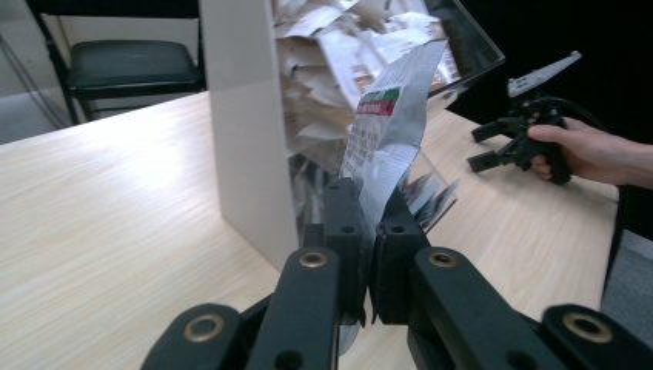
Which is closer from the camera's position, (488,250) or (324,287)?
(324,287)

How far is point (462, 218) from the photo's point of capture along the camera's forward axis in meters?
0.401

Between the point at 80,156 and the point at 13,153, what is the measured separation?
6.7cm

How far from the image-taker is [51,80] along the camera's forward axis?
47.39 inches

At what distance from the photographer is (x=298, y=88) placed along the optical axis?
208mm

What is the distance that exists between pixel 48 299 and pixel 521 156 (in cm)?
51.8

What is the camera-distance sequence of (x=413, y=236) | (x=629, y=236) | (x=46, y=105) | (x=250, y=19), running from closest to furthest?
(x=413, y=236) < (x=250, y=19) < (x=46, y=105) < (x=629, y=236)

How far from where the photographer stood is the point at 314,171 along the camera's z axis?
245mm

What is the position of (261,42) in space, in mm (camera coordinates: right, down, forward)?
(-40, -86, 200)

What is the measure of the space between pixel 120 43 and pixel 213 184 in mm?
1109

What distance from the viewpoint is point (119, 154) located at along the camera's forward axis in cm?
39.9

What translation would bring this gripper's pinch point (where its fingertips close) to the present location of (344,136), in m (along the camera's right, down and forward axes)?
(0.001, -0.037, 0.089)

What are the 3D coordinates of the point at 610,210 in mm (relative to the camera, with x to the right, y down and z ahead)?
(395, 35, 461)

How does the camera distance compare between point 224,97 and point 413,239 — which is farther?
point 224,97

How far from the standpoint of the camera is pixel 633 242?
4.641 feet

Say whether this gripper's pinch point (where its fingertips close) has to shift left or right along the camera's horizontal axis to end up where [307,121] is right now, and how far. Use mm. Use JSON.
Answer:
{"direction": "left", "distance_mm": 22}

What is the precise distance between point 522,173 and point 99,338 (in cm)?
54.4

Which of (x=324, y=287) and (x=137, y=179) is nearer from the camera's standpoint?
(x=324, y=287)

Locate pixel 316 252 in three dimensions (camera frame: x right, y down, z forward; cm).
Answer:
(-0.2, 1.5, 7.4)

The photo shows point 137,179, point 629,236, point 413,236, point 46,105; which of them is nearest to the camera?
point 413,236

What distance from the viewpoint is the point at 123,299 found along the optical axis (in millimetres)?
267

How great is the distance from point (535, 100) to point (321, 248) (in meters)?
0.457

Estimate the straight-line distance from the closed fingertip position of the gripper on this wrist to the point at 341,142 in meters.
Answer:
0.097

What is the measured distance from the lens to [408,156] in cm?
8.5

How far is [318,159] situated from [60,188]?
298mm

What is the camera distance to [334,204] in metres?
0.093

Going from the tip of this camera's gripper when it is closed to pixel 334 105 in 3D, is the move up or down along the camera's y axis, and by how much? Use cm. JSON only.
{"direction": "up", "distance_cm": 5.5}
